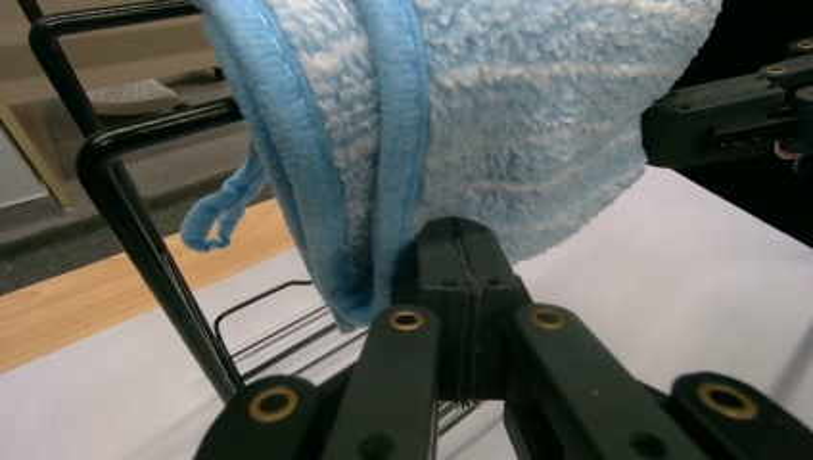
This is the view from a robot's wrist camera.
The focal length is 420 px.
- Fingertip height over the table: 21.3 cm.
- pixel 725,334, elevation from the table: 0.0 cm.
